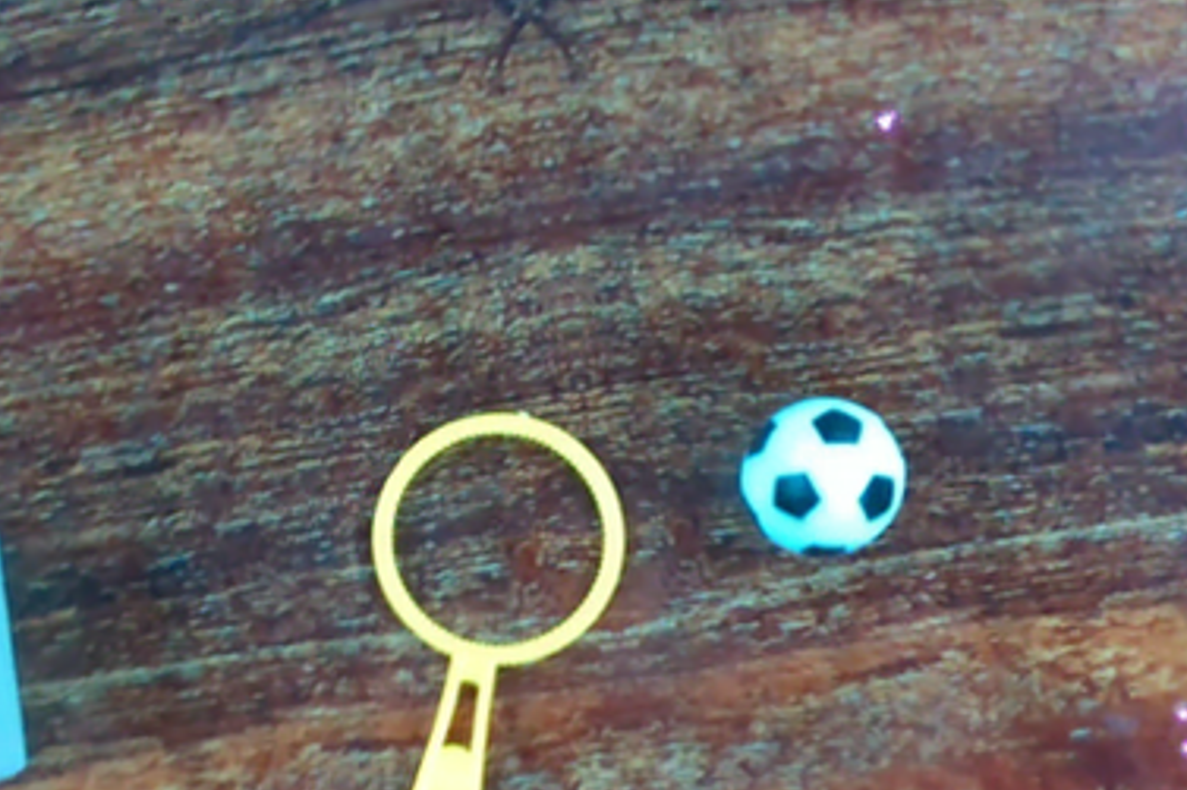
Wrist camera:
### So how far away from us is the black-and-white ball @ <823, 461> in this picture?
29.7 centimetres

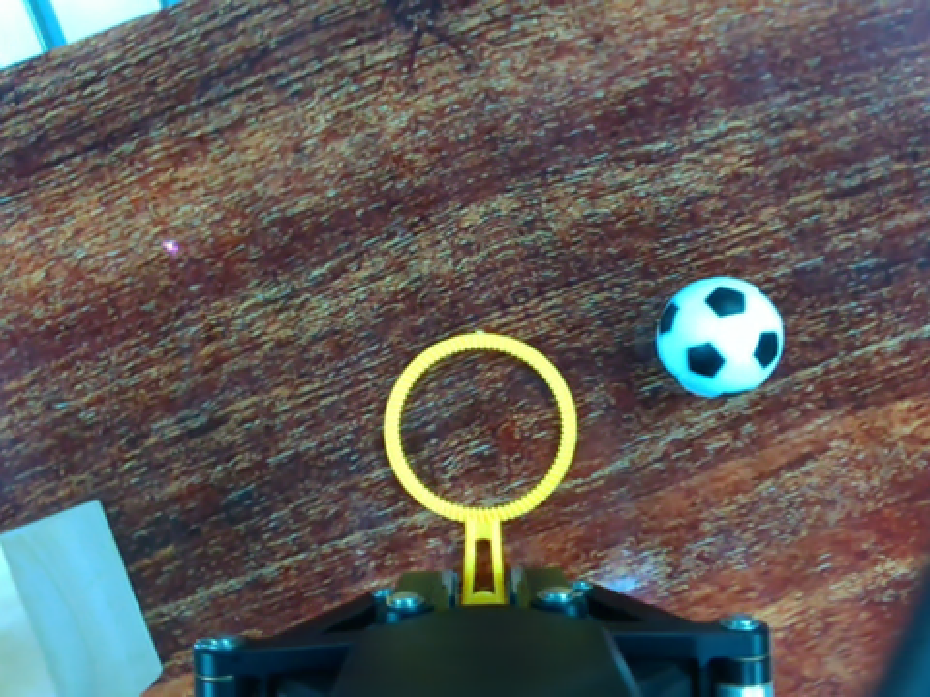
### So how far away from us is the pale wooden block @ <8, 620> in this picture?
21.0 centimetres

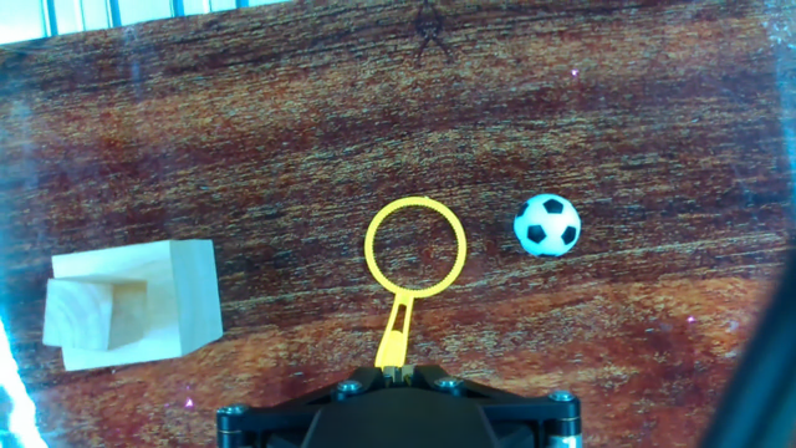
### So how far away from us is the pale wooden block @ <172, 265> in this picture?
27.2 centimetres

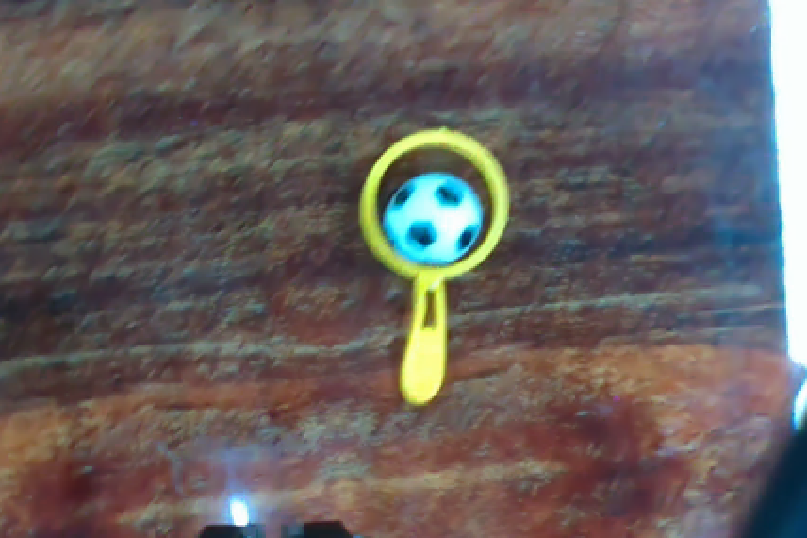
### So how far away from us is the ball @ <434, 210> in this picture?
34.2 centimetres

